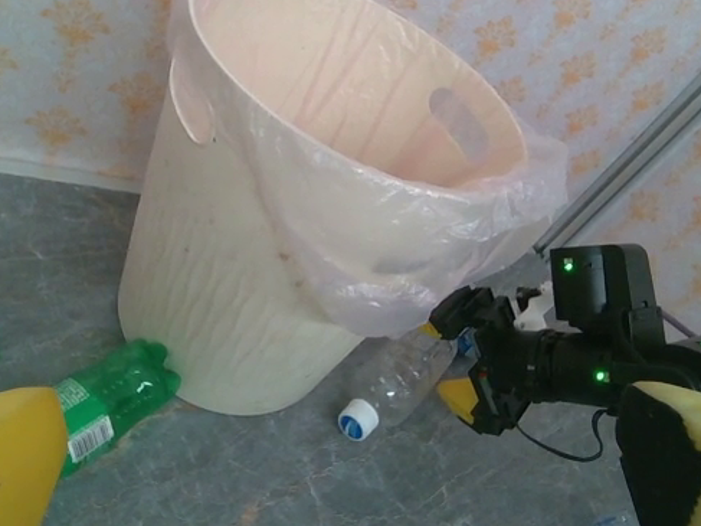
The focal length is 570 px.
Which half of the photo, right or left, would you crop off to keep the part of the bin @ <239, 228>? right
If this photo were cropped to just its right half, would most of the green bottle @ <108, 397> survive the crop? no
